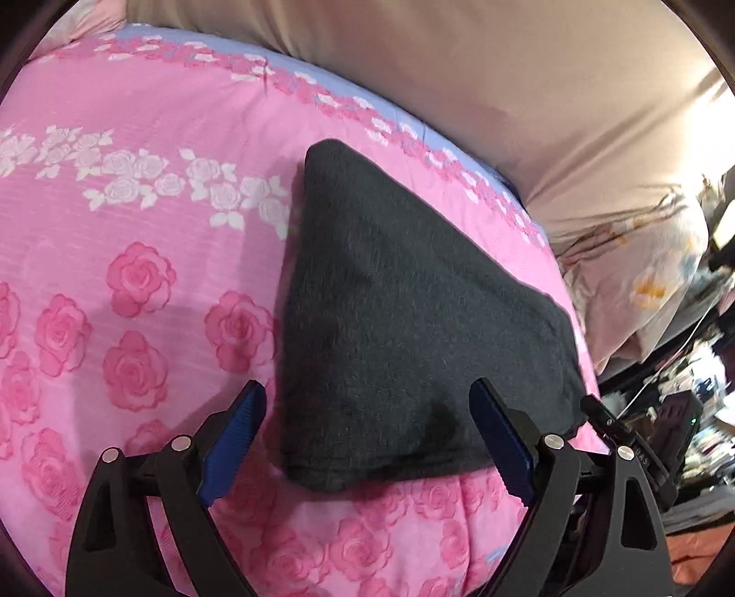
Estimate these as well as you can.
| viewer distance to the pink rose-print bed at x=138, y=285 | 0.10 meters |
| distance from camera to point x=231, y=443 | 0.08 meters |
| point x=444, y=422 distance from lens | 0.13 meters |
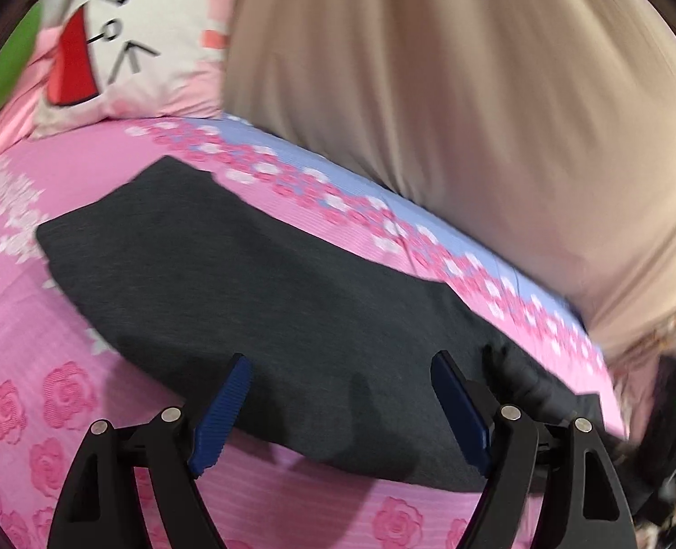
| viewer distance to point x=183, y=238 | 0.17 meters |
| distance from camera to point x=297, y=153 | 0.45 meters |
| point x=441, y=184 distance from lens | 0.44 meters |
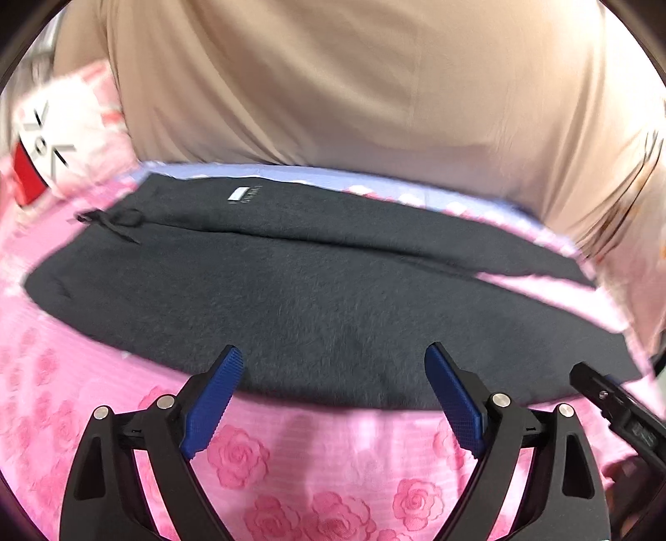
| viewer distance to the pink rose bedsheet at x=291, y=450 | 0.13 meters |
| distance from camera to point x=338, y=148 | 0.44 meters |
| the beige draped cloth at x=354, y=83 distance from lens | 0.32 meters |
